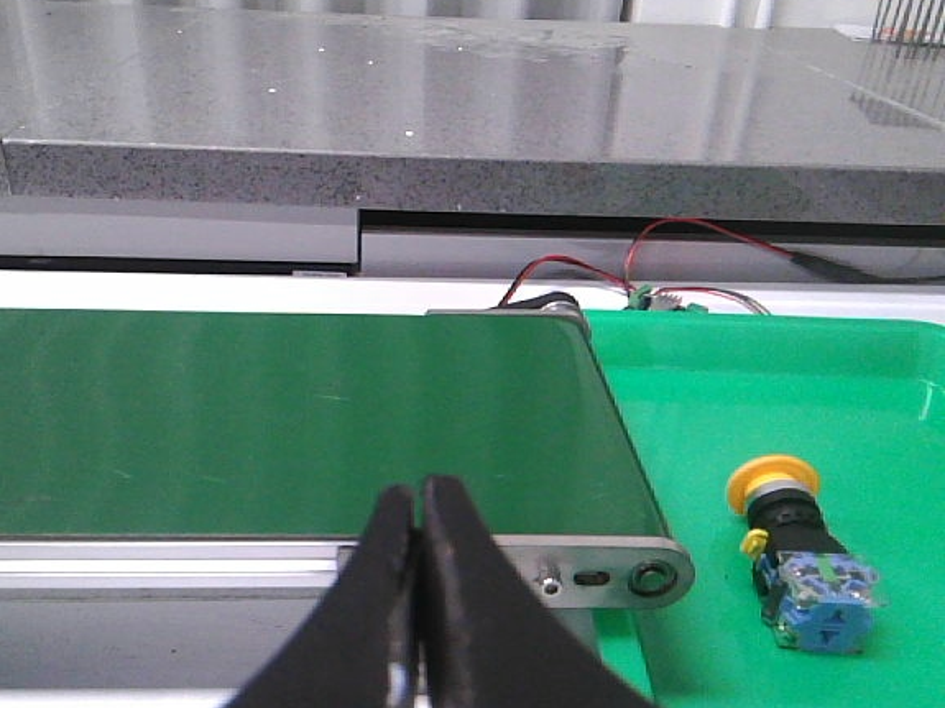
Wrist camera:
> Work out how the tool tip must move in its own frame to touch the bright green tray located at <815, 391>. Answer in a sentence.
The fingertips will meet the bright green tray located at <815, 391> after a gripper-frame move of 0.222 meters to the right, 0.127 meters down and 0.323 meters forward.
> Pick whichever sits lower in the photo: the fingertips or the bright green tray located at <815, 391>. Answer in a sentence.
The fingertips are lower in the photo.
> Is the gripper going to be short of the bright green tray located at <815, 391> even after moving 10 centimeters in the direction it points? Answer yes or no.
yes
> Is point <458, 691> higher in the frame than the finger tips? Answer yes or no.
No.
